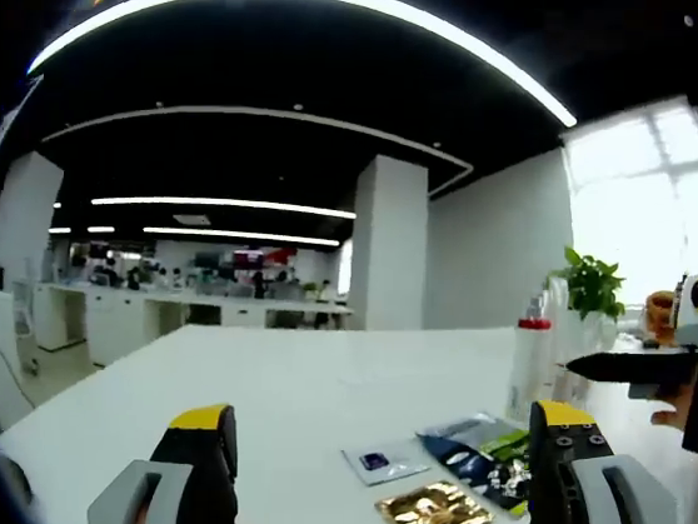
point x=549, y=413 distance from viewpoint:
6.6 centimetres
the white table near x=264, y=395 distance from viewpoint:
32.5 centimetres
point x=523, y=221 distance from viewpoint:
237.0 centimetres
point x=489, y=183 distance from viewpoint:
292.4 centimetres
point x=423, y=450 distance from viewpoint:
20.1 centimetres
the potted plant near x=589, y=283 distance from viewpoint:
63.8 centimetres
